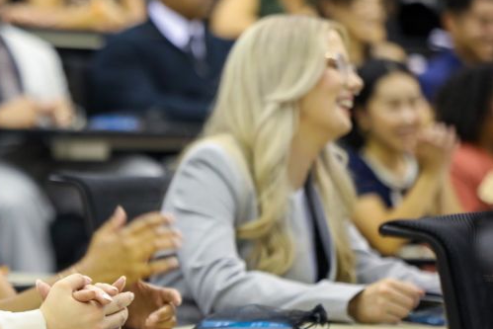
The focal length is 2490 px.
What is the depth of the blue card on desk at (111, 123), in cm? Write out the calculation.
Opposite edges: (88, 122), (141, 124)
True size ≈ 20.9 cm
Size in pixels = √((141 − 88)² + (124 − 122)²) = 53 px
Depth = focal length × true size ÷ size in pixels = 2490 × 20.9 ÷ 53 = 981.9 cm
